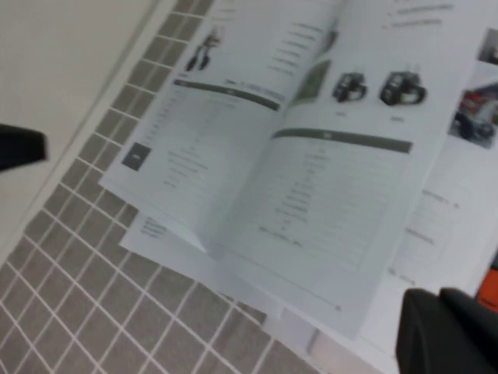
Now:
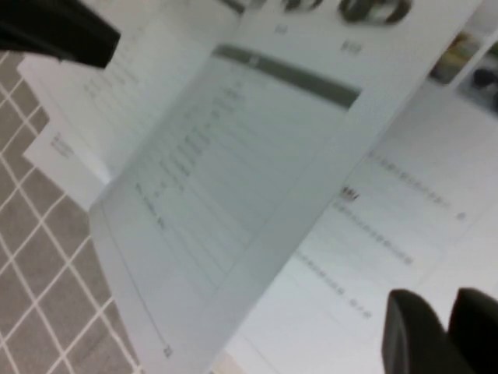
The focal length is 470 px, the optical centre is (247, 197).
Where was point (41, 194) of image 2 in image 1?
[139, 271]
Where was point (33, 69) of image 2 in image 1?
[113, 180]
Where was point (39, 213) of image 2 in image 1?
[141, 286]
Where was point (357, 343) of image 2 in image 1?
hidden
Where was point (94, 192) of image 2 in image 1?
[186, 258]
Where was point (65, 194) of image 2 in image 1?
[161, 266]
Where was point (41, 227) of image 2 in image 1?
[145, 297]
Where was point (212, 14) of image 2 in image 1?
[257, 114]
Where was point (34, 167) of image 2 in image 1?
[129, 252]
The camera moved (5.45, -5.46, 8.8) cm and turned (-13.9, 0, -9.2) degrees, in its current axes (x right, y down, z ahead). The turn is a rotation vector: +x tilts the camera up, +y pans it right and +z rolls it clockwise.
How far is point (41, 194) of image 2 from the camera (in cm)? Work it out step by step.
Match in image 1: (139, 271)
Lens distortion: small
With the camera's turn undone = (139, 271) rotated by (13.9, 0, 9.2) degrees = (138, 139)
Disparity in x = 138 - 41 = 97 px
Pixels from centre = 138 - 247 = -109 px
Depth = (focal length * move right - pixels from centre * move ahead) / disparity = (470 * 5.45 - (-109) * 8.8) / 97 = (2561.5 - (-959.2)) / 97 = 3520.7 / 97 = 36.3 cm
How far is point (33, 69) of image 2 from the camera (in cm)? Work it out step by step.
Match in image 1: (113, 180)
Lens distortion: small
With the camera's turn undone = (113, 180) rotated by (13.9, 0, 9.2) degrees = (121, 40)
Disparity in x = 121 - 33 = 88 px
Pixels from centre = 121 - 247 = -126 px
Depth = (focal length * move right - pixels from centre * move ahead) / disparity = (470 * 5.45 - (-126) * 8.8) / 88 = (2561.5 - (-1108.8)) / 88 = 3670.3 / 88 = 41.7 cm
